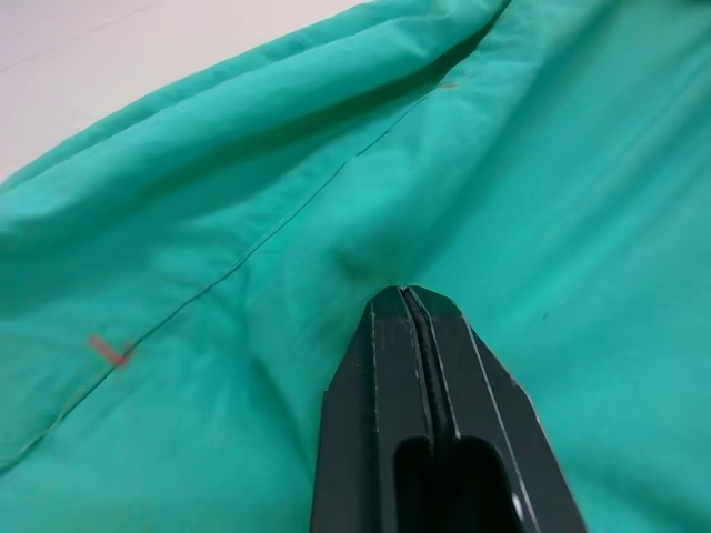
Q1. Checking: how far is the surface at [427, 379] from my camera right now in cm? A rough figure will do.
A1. ~7cm

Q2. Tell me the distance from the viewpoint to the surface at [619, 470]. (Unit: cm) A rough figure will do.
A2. ~8cm

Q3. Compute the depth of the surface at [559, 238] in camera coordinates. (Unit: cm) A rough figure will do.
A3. ~10cm

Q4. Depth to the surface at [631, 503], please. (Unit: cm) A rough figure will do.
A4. ~8cm

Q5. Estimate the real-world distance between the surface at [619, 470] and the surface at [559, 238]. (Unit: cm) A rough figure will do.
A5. ~5cm

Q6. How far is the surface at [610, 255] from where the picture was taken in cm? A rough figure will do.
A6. ~10cm

